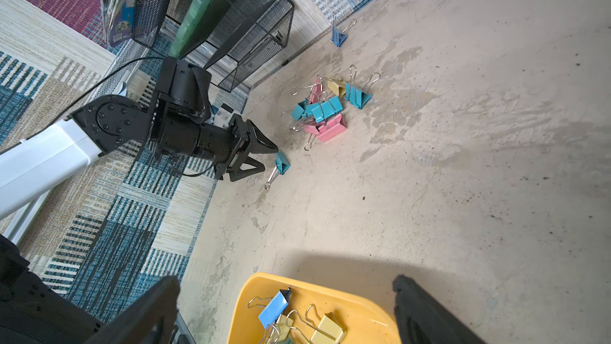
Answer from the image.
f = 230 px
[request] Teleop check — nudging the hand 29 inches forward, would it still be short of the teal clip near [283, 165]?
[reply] No
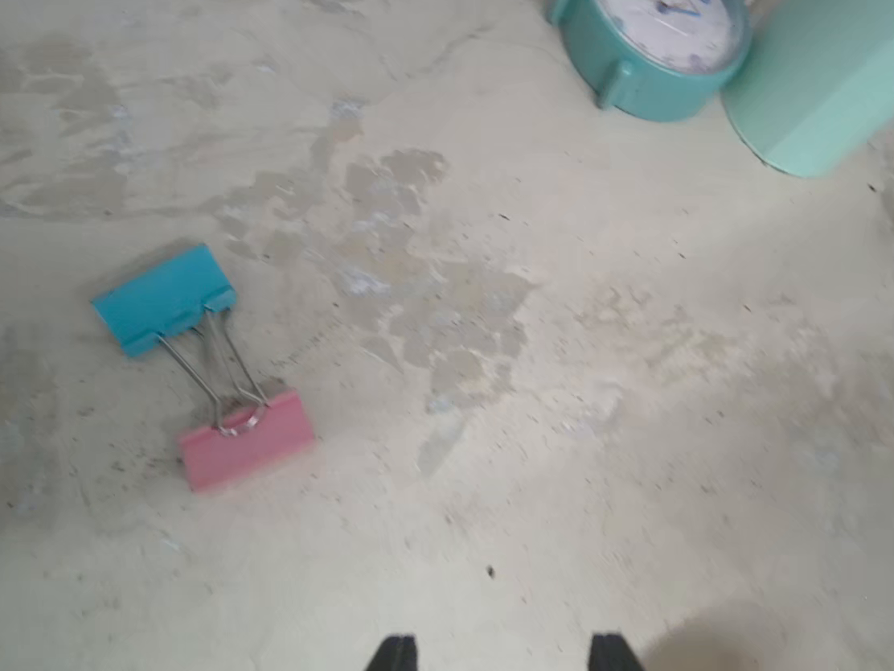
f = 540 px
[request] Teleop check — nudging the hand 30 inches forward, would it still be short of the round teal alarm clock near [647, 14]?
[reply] No
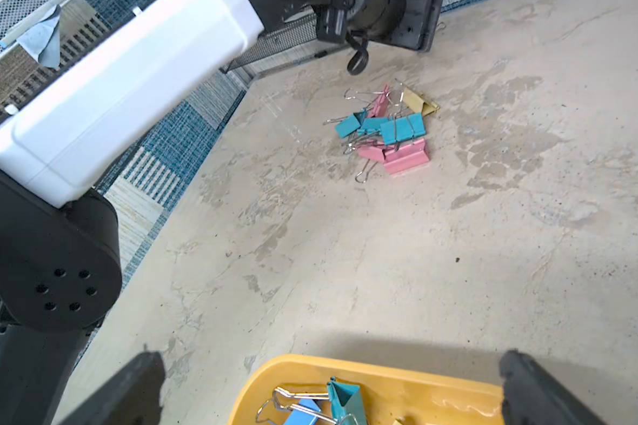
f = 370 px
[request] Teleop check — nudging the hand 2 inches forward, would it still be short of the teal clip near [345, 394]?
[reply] Yes
